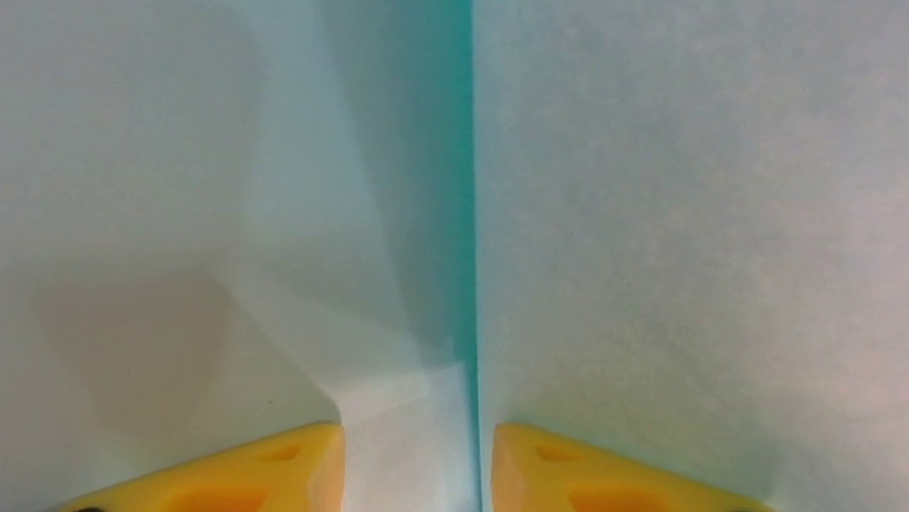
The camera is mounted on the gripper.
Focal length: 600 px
[request] does the gripper need to shift right to line up with the paper @ x=665, y=133
True or false?
[reply] true
